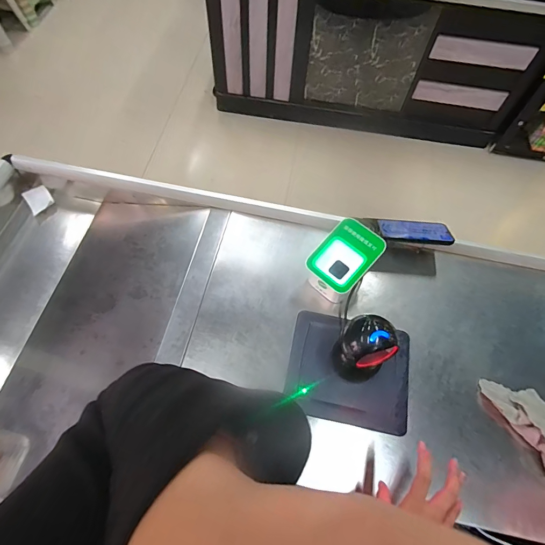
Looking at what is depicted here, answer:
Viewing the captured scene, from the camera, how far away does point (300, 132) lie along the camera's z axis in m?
2.283

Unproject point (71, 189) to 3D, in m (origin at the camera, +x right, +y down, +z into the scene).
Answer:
(-0.553, -0.227, 0.979)

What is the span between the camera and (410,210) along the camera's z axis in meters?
2.458

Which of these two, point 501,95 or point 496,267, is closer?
point 496,267

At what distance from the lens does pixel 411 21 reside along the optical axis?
172.3cm

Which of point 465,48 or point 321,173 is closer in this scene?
point 465,48

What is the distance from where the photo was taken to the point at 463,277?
80.1 cm

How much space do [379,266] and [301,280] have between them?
0.575 feet

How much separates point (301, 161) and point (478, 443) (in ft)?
6.048

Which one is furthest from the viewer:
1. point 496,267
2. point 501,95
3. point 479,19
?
point 501,95

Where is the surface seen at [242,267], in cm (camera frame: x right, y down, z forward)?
(-6.7, -1.1, 79.0)

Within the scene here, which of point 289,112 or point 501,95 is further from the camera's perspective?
point 289,112

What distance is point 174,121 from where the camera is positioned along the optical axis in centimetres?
223.1

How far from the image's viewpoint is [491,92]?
75.71 inches

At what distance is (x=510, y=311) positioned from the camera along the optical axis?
30.21 inches

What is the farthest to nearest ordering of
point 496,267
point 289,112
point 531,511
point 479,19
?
1. point 289,112
2. point 479,19
3. point 496,267
4. point 531,511

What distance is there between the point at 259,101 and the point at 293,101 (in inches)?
8.45

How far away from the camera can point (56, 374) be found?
2.323 ft

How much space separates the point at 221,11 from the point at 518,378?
2010 millimetres

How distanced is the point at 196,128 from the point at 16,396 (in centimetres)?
191.5

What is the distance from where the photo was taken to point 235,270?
2.575 feet

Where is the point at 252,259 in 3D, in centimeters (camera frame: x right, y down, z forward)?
(-4.5, -3.0, 80.1)

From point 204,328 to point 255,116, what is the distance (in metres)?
1.956
